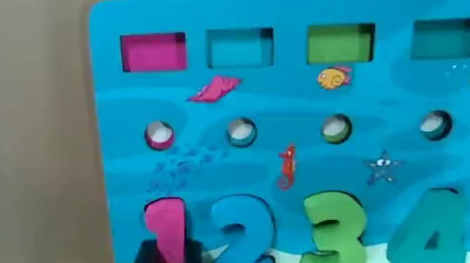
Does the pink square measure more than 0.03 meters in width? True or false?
False
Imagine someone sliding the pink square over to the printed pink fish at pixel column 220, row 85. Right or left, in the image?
Right
